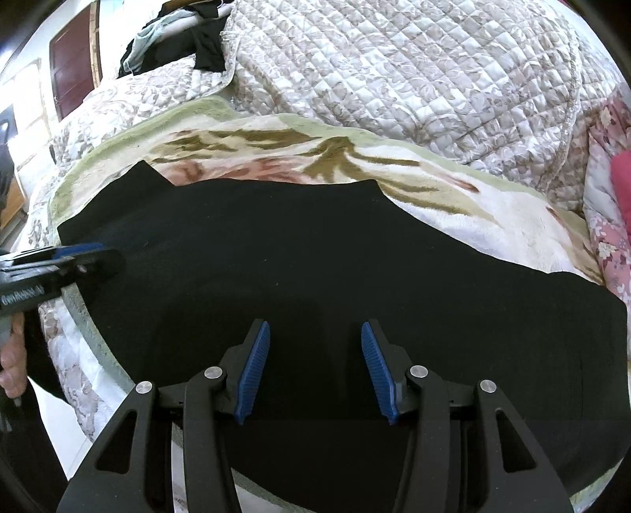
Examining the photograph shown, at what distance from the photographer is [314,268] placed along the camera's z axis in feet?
0.509

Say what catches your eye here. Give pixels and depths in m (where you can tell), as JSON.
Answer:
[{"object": "puffy quilt", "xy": [394, 71], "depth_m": 0.335}, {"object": "pants", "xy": [315, 252], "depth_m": 0.164}, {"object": "fuzzy leaf-patterned blanket", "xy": [434, 189], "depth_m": 0.243}, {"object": "dark red door", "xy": [73, 66]}]

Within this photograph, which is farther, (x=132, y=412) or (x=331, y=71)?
(x=331, y=71)

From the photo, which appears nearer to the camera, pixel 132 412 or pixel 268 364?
pixel 132 412

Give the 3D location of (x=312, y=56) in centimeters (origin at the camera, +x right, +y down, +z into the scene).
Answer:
(-0.4, -44.2, 37.6)

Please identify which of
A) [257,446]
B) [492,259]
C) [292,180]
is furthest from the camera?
[292,180]

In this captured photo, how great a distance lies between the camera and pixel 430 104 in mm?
328

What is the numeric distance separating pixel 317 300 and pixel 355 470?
96mm

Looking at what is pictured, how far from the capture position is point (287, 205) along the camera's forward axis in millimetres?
198

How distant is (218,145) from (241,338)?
32.6cm

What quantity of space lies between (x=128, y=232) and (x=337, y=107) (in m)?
0.427

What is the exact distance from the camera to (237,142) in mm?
342

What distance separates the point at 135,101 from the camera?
1.021ft

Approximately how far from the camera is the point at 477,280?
0.469ft

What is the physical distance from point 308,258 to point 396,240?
6.7cm

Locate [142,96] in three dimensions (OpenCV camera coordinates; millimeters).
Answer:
(-359, -354, 321)

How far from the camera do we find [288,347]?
4.77 inches

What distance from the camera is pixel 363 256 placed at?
16.2 cm
